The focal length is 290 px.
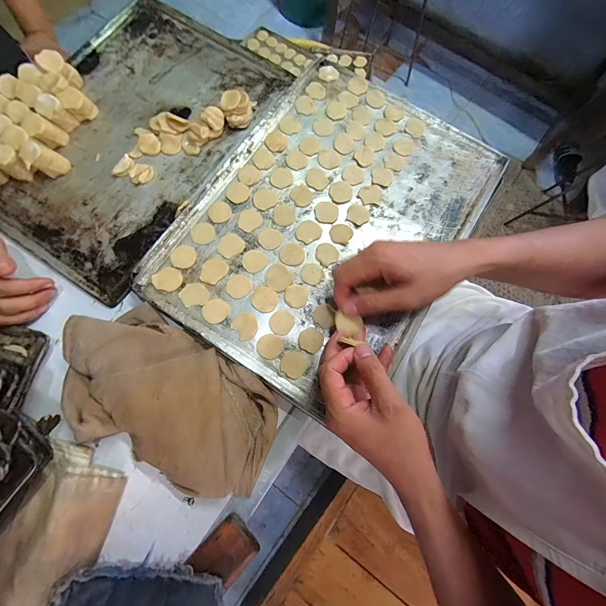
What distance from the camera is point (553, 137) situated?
131.4 centimetres

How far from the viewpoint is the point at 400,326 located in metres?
0.36

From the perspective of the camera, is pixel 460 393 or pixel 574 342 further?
pixel 460 393

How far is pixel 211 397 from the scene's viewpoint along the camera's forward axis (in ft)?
1.08

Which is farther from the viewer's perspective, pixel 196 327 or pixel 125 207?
pixel 125 207

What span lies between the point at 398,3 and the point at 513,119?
853 mm

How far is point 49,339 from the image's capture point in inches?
14.04

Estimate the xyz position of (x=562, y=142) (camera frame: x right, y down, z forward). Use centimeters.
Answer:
(118.3, -73.0, 131.5)

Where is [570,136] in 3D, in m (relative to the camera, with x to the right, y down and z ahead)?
(1.179, -0.732, 1.270)

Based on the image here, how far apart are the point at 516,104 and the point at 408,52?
0.63 metres

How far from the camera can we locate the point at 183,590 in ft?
0.91

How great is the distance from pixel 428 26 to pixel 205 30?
1.65 metres

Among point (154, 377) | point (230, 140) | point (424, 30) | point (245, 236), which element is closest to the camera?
point (154, 377)

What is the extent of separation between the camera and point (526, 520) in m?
0.21

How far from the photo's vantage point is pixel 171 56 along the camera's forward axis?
481mm

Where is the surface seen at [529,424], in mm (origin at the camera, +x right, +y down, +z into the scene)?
(212, 113, 269)

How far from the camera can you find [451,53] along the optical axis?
1513mm

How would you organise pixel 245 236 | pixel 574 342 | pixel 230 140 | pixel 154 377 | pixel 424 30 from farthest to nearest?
pixel 424 30 → pixel 230 140 → pixel 245 236 → pixel 154 377 → pixel 574 342

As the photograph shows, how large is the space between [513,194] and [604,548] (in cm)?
158.9

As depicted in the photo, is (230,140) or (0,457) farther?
(230,140)

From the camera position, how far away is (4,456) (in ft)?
0.85

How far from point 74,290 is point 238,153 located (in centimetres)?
29.0

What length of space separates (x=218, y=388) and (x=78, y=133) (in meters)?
0.45
